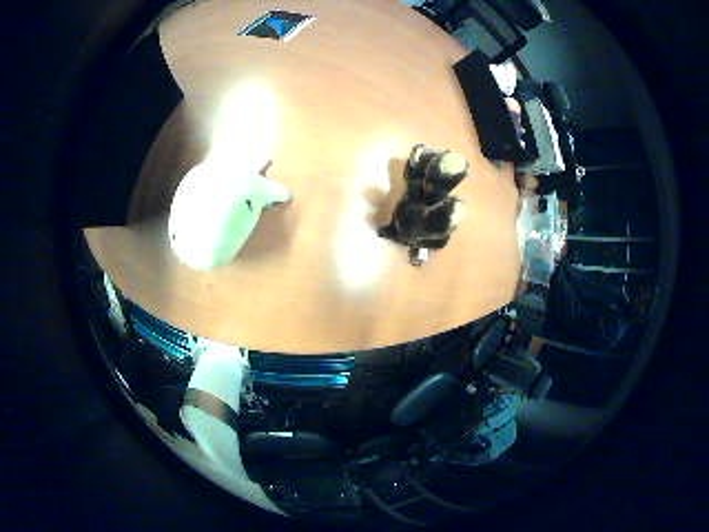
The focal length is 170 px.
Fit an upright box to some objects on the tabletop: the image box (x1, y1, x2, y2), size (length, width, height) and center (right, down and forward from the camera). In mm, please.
1. brown plush toy: [379, 144, 470, 266]; [214, 104, 135]; [106, -88, 234] mm

